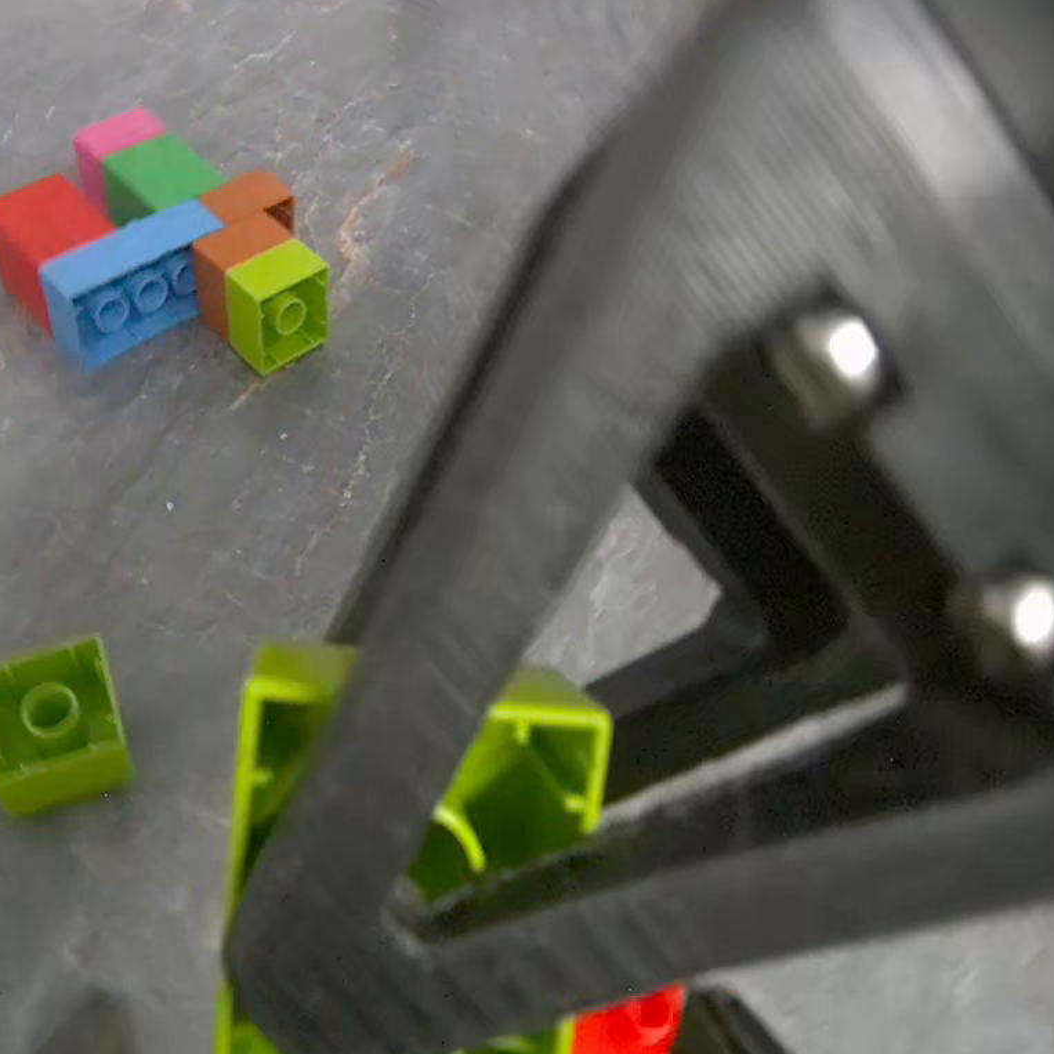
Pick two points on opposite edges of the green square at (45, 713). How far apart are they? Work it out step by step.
Real size ≈ 3.7 cm
Edges: (31, 653), (68, 802)
Apparent size = √((68 - 31)² + (802 - 653)²) = 154 px
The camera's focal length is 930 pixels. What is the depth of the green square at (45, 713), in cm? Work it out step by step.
Distance = focal length × real size / apparent size = 930 × 3.7 / 154 = 22.3 cm
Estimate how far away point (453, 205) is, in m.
0.410
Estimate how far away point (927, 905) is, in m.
0.067
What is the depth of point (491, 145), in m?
0.440
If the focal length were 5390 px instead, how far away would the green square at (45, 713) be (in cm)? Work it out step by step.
Distance = focal length × real size / apparent size = 5390 × 3.7 / 154 = 129.5 cm
